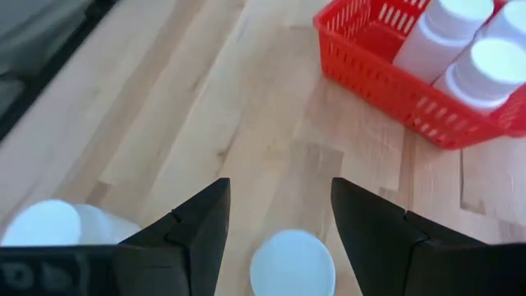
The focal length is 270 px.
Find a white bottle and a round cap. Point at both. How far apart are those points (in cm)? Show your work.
White bottle: pixel (485, 77), depth ≈ 15.7 cm
Round cap: pixel (292, 264), depth ≈ 13.3 cm
Difference in the image plane ≈ 15.4 cm
Depth difference = 15.7 − 13.3 = 2.4 cm
Straight-line distance = √(difference in the image plane² + depth difference²) = √(15.4² + 2.4²) = 15.6 cm
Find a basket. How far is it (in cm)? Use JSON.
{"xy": [364, 27], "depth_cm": 26.3}
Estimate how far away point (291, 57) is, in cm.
25.4
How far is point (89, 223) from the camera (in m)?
0.134
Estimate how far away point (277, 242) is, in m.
0.139
